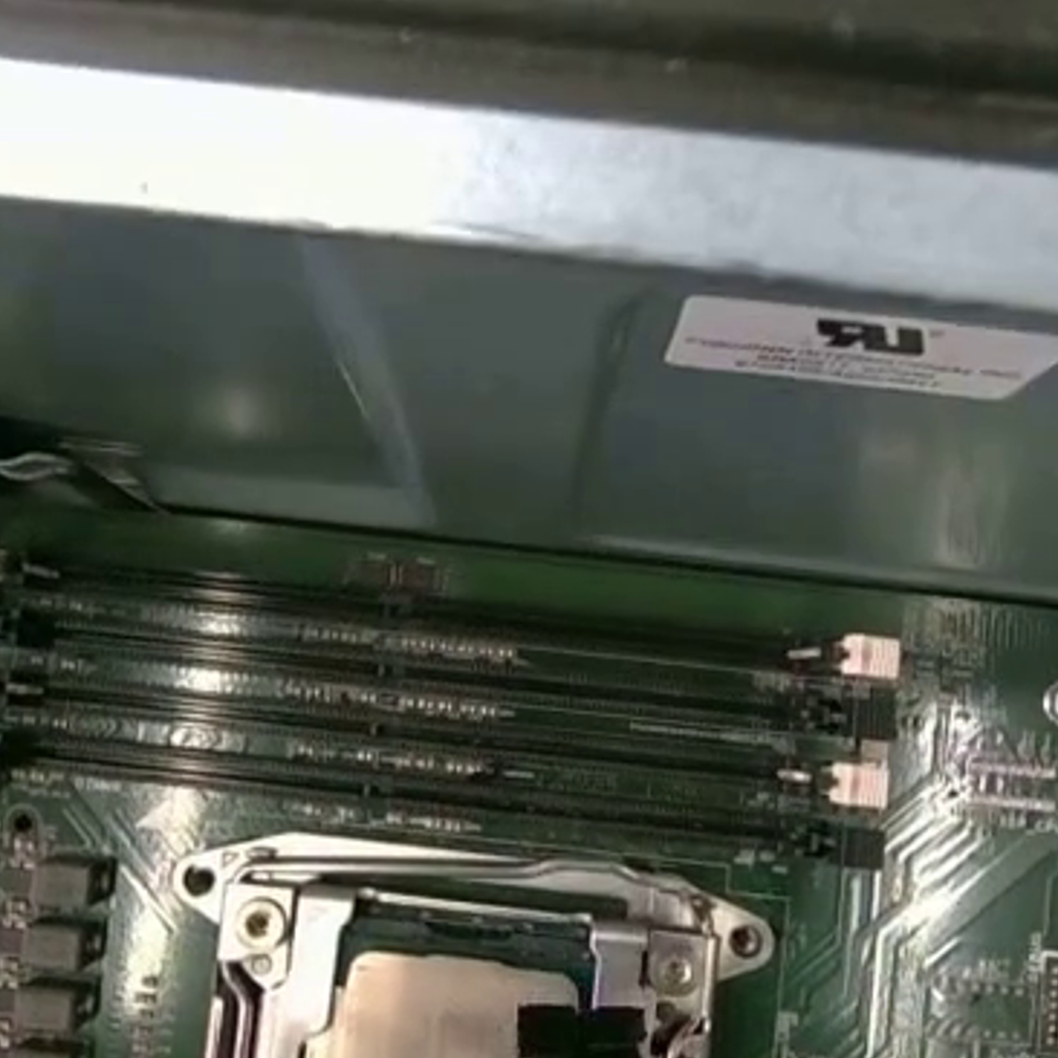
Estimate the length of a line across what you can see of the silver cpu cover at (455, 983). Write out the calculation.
Real size ~ 9.5 cm
Endpoints: (209, 1020), (772, 937)
Apparent size = sqrt((772 - 209)**2 + (1020 - 937)**2) = 569 px
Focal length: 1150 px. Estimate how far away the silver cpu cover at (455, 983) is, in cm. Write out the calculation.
Depth = focal length * real size / apparent size = 1150 * 9.5 / 569 = 19.2 cm
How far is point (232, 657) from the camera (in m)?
0.20
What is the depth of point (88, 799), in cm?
19.7
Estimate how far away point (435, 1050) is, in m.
0.19
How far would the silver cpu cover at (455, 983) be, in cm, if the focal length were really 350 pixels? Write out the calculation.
Depth = focal length * real size / apparent size = 350 * 9.5 / 569 = 5.8 cm
